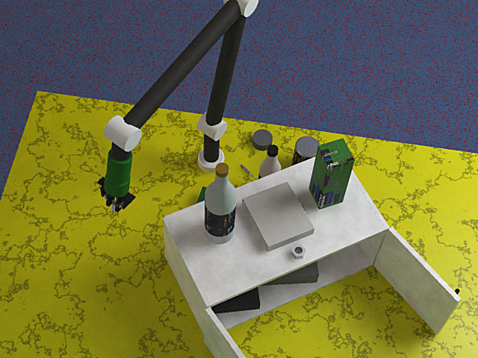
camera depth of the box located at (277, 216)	7.2 ft.
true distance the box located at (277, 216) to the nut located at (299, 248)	0.3 ft.
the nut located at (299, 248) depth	7.1 ft.
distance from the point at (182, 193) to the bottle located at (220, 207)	1.6 ft.
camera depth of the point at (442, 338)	7.6 ft.
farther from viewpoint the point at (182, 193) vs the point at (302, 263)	The point at (182, 193).
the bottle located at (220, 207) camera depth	6.6 ft.
